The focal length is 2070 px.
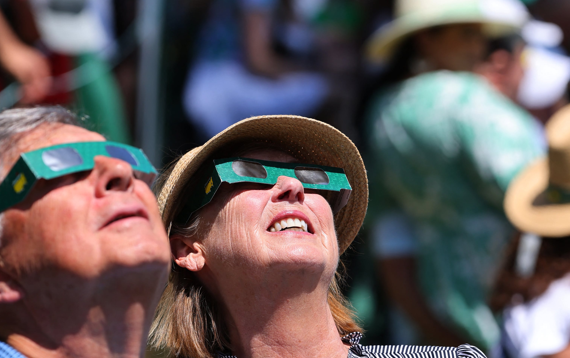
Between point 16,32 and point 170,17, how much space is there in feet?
7.33

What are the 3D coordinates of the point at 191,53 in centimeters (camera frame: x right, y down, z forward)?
(-62, -82, 1366)

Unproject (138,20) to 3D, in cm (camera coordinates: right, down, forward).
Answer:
(-93, -101, 1322)

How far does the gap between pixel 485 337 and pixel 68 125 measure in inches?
232

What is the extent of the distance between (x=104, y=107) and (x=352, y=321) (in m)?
7.22

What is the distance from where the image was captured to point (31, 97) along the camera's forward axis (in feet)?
35.9

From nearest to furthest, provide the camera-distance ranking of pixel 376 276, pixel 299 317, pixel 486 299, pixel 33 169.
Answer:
pixel 33 169, pixel 299 317, pixel 486 299, pixel 376 276

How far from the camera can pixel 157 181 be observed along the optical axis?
506cm

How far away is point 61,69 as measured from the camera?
1156cm

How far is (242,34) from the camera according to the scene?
39.4 feet

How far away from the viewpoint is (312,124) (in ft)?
15.5

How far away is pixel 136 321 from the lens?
3.53m

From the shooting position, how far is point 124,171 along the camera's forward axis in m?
3.60

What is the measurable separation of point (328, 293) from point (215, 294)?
1.03 feet

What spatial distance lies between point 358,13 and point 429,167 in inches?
146

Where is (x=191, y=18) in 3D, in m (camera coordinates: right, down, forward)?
(-0.59, -1.01, 13.10)

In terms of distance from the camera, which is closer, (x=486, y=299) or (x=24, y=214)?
(x=24, y=214)

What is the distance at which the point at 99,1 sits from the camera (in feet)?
41.5

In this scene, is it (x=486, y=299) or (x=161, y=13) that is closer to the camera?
(x=486, y=299)

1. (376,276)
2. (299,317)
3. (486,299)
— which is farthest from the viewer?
(376,276)

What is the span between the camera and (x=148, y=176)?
3796 mm

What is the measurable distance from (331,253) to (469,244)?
16.0 ft

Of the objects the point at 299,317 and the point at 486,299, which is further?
the point at 486,299
